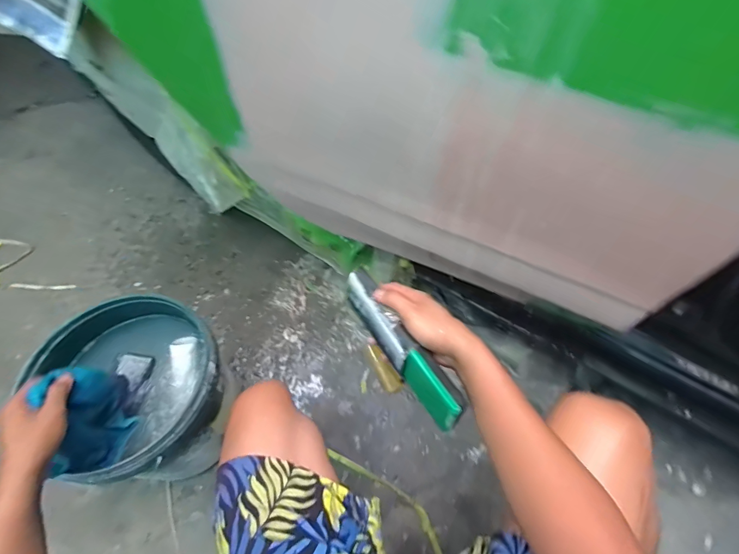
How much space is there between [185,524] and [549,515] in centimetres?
76.2

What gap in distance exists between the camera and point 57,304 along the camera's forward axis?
1.09 m

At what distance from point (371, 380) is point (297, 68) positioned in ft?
2.27

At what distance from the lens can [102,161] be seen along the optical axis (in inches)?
56.34

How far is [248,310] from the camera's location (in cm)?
107.9

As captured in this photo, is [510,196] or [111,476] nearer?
[510,196]

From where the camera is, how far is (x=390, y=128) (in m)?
0.80

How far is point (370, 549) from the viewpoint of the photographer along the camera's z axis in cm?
56.8

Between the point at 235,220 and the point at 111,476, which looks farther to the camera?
the point at 235,220

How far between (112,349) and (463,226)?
68.6 centimetres

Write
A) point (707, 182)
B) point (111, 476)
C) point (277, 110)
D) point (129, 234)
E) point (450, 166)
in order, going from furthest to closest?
point (129, 234) > point (277, 110) > point (111, 476) > point (450, 166) > point (707, 182)

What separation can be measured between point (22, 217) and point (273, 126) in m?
1.27

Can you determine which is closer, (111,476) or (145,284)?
(111,476)

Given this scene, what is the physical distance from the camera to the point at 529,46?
35.9cm

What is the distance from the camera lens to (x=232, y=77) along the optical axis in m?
0.63

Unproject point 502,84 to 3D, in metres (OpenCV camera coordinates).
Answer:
(0.136, -0.196, 0.395)

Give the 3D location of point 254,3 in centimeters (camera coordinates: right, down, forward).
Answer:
(-16.6, -39.4, 55.8)

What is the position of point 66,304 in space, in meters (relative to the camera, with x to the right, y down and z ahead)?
(-0.857, 0.078, 1.104)

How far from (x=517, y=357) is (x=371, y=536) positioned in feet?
1.82

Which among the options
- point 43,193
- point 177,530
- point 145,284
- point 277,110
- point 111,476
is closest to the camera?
point 111,476

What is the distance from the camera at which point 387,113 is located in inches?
30.83

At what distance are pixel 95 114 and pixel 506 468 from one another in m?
1.79

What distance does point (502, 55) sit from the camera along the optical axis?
14.71 inches
